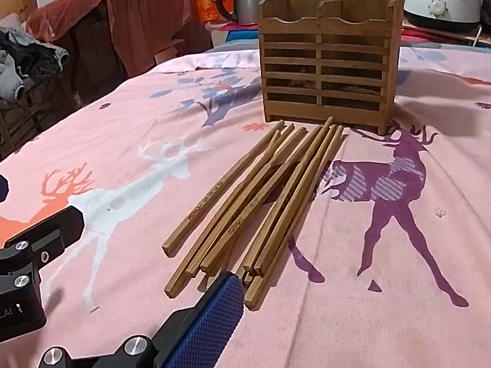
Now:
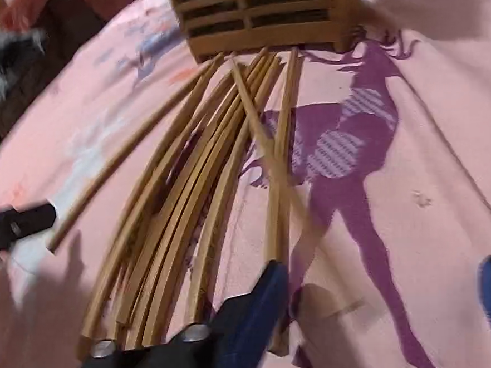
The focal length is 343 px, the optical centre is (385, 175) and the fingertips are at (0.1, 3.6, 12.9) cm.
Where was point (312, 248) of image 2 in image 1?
[377, 232]
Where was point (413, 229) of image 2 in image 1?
[438, 227]
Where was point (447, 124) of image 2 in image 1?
[457, 180]
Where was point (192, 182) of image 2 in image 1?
[286, 192]
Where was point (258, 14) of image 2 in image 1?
[328, 95]
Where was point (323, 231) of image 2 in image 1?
[383, 224]
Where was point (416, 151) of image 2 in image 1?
[437, 191]
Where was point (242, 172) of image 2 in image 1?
[324, 191]
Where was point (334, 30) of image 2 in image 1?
[380, 119]
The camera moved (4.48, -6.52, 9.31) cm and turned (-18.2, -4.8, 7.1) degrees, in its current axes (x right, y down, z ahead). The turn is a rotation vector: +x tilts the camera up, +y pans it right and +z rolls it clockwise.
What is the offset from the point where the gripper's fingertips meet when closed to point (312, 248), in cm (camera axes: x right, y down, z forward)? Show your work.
Same point in image 1: (377, 232)
Lens distortion: small
Without the rotation = (377, 232) rotated by (18.2, 4.8, -7.1) degrees = (406, 121)
Disparity in y = 121 - 248 = -127 px
Pixels from centre = 121 - 175 = -54 px
Depth = (focal length · move down - pixels from centre · move ahead) / disparity = (343 · (-6.52) - (-54) · 9.31) / (-127) = (-2236.36 - (-502.74)) / (-127) = -1733.62 / (-127) = 13.7 cm
Right of the camera = (x - centre x) · depth / focal length = (312 - 385) · 13.7 / 343 = -2.9 cm
Down from the camera = (y - centre y) · depth / focal length = (248 - 175) · 13.7 / 343 = 2.9 cm
Offset = (right, down, depth) - fingertips = (-2.9, 2.9, 13.7) - (0.1, 3.6, 12.9) = (-3.0, -0.7, 0.8) cm
Between the fingers? maybe
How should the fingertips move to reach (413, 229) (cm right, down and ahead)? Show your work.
Same point in image 1: (438, 227)
Lens distortion: small
Without the rotation = (438, 227) rotated by (18.2, 4.8, -7.1) degrees = (468, 108)
Disparity in y = 108 - 229 = -121 px
Pixels from centre = 108 - 175 = -67 px
Depth = (focal length · move down - pixels from centre · move ahead) / disparity = (343 · (-6.52) - (-67) · 9.31) / (-121) = (-2236.36 - (-623.77)) / (-121) = -1612.59 / (-121) = 13.3 cm
Right of the camera = (x - centre x) · depth / focal length = (413 - 385) · 13.3 / 343 = 1.1 cm
Down from the camera = (y - centre y) · depth / focal length = (229 - 175) · 13.3 / 343 = 2.1 cm
Offset = (right, down, depth) - fingertips = (1.1, 2.1, 13.3) - (0.1, 3.6, 12.9) = (1.0, -1.5, 0.4) cm
Between the fingers? maybe
